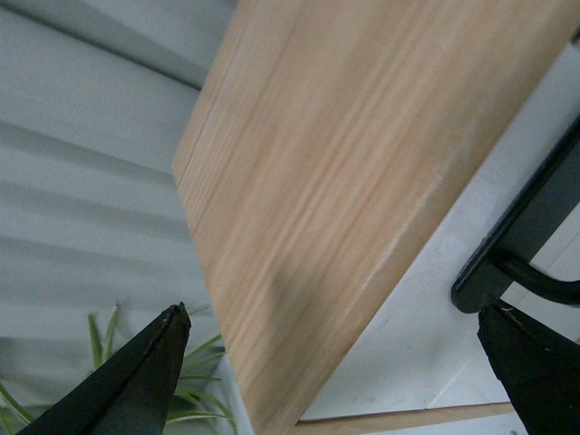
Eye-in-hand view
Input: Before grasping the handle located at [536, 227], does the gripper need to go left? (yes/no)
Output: No
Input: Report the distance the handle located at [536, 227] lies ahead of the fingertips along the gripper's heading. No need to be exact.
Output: 3 cm
